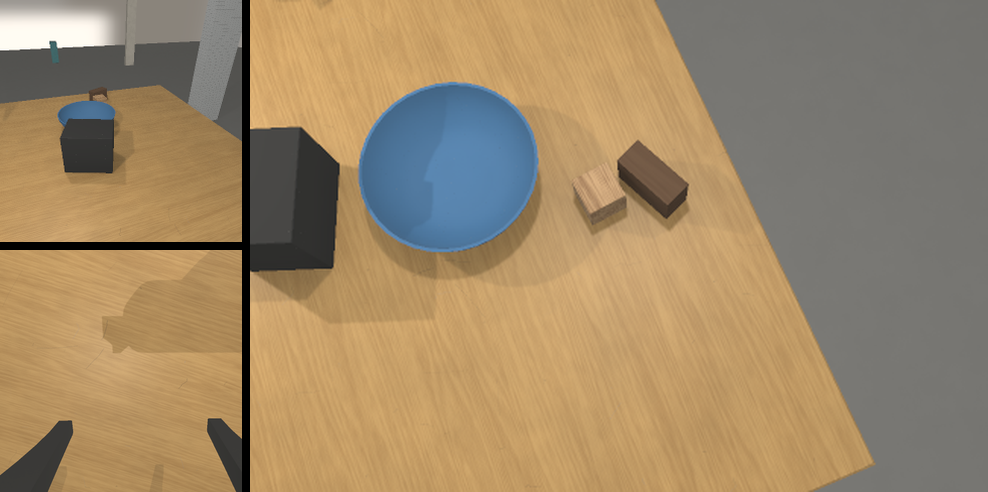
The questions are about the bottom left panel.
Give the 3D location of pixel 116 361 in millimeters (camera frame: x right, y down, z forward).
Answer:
(-4, -9, 240)

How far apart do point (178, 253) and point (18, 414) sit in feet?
0.761

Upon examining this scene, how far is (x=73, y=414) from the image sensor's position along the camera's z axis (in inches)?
10.36

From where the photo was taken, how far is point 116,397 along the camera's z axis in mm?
252

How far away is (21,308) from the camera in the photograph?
23.5 cm

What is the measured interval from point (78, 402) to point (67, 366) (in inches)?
1.61

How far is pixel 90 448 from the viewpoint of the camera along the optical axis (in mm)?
274

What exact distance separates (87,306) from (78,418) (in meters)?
0.120

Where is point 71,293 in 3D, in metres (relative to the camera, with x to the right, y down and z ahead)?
(-0.046, -0.072, 0.226)

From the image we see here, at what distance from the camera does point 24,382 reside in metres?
0.258

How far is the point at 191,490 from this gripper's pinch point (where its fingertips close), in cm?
19.2

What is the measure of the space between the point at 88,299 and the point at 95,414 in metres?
0.120

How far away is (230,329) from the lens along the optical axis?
219 millimetres

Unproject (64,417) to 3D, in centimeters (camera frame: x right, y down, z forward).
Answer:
(-6.2, 5.1, 26.5)

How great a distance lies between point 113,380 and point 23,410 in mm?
107

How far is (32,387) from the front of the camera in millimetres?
259

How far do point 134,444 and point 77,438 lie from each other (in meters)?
0.065

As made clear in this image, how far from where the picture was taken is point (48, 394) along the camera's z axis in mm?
259

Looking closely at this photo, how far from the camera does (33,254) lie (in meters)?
0.219
